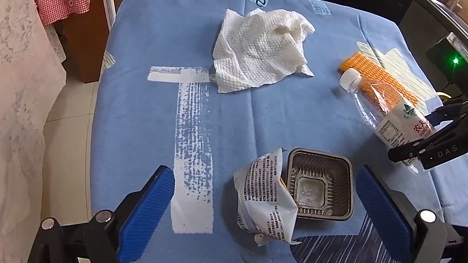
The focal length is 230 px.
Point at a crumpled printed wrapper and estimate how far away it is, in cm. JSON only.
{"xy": [264, 203], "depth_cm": 16.7}
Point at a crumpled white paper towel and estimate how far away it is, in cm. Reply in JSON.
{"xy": [261, 48], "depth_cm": 30.8}
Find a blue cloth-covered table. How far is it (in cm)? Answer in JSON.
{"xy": [198, 40], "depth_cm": 32.3}
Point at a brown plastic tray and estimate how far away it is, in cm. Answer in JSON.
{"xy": [320, 184], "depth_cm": 22.4}
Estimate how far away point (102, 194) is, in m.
0.17
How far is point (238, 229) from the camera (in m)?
0.18
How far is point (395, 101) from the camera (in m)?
0.31
